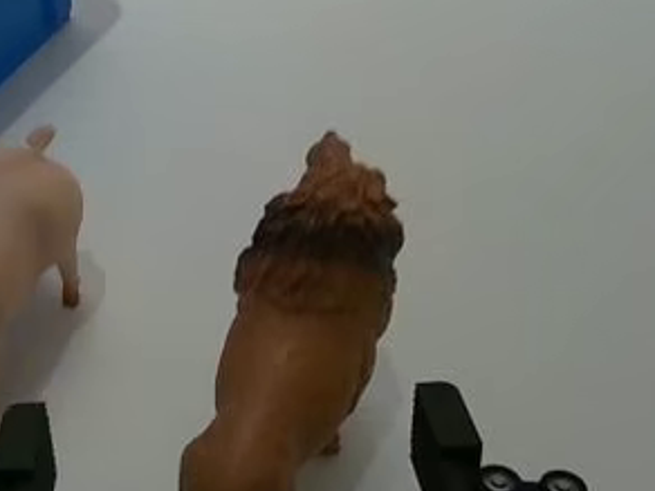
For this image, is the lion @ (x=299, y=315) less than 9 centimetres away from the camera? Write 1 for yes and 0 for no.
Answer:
0
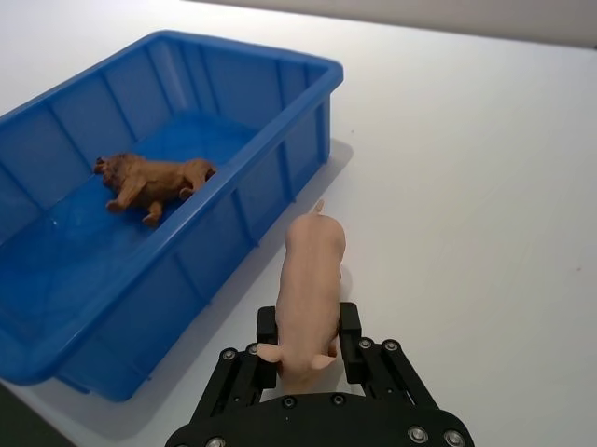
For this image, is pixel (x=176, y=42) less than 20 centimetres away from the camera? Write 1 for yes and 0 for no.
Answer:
0
